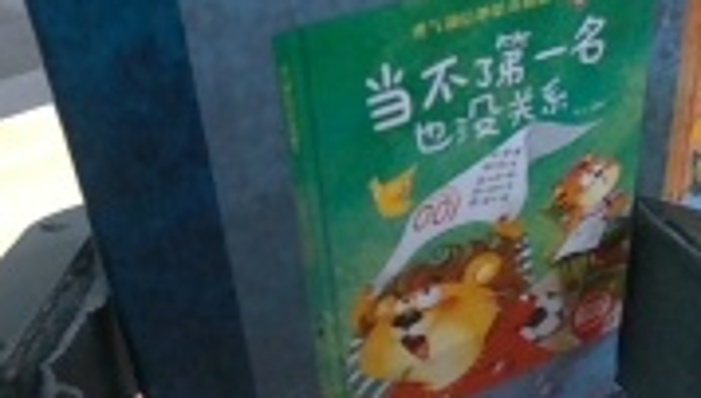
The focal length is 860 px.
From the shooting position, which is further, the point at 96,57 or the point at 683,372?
the point at 683,372

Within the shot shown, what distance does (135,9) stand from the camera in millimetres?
65

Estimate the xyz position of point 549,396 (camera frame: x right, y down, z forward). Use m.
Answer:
(0.023, 0.023, 0.103)

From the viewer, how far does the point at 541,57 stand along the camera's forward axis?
81 mm

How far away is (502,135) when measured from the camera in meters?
0.083

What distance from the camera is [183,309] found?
7.6 centimetres

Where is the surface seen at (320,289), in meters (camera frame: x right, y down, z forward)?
(-0.003, 0.009, 0.081)

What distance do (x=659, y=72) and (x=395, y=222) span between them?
32 millimetres

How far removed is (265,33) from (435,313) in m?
0.036

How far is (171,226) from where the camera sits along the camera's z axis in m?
0.072

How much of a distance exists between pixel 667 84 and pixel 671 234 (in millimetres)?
15

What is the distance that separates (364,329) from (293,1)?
34 millimetres

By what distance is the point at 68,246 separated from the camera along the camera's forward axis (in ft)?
0.273

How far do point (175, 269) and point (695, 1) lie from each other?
57 mm

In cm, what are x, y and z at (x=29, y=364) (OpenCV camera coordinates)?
(-2.7, 1.4, 6.8)

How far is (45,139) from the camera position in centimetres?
45.6

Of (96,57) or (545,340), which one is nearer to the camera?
(96,57)

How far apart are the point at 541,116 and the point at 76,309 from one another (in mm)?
48

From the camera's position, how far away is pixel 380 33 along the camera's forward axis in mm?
74

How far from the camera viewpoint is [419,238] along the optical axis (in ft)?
0.275

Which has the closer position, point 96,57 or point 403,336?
point 96,57
